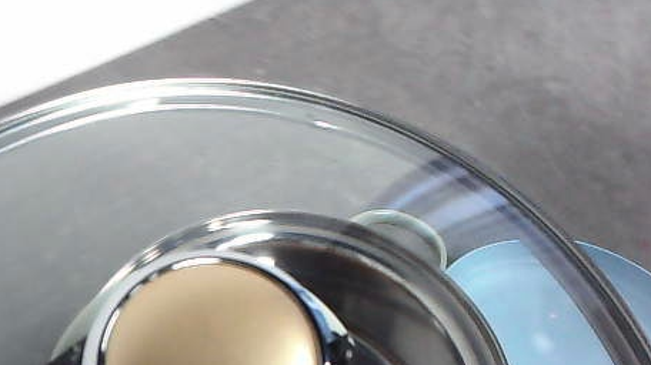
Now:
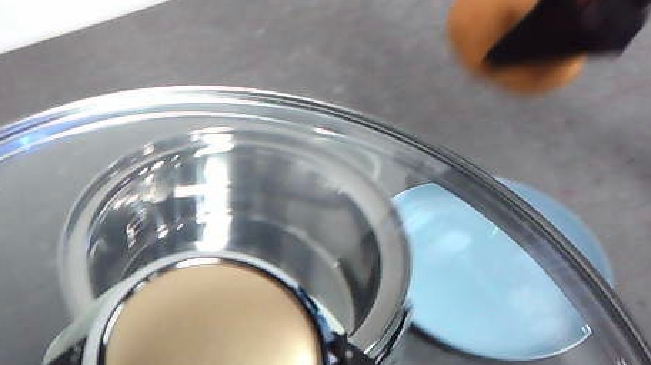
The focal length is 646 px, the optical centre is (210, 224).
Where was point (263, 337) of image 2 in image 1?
moved
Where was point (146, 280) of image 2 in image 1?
moved
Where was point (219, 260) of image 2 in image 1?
moved
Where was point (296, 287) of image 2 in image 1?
moved
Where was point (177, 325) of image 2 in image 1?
moved
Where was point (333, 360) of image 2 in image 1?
on the gripper
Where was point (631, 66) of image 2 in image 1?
out of view
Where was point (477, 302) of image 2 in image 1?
out of view
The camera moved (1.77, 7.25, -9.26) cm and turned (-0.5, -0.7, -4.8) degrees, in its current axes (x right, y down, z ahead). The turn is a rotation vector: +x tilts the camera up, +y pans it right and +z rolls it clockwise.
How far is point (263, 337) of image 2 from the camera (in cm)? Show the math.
Match in image 1: it moved, so can't triangulate
Estimated depth: about 10.4 cm
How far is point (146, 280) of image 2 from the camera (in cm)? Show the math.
Match in image 1: it moved, so can't triangulate
Estimated depth: about 11.1 cm
